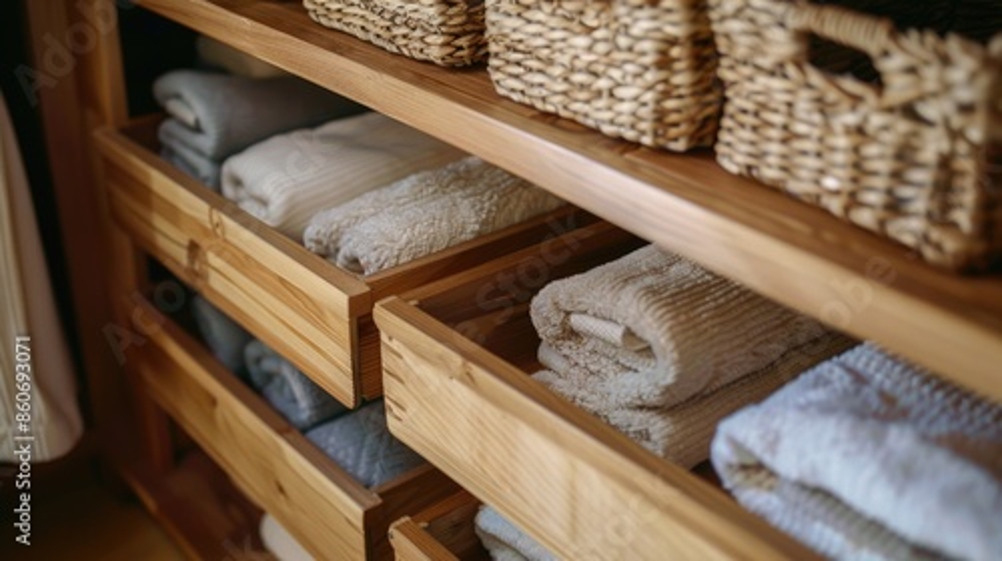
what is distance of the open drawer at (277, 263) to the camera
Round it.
6 ft.

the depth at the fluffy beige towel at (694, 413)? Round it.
5 ft.

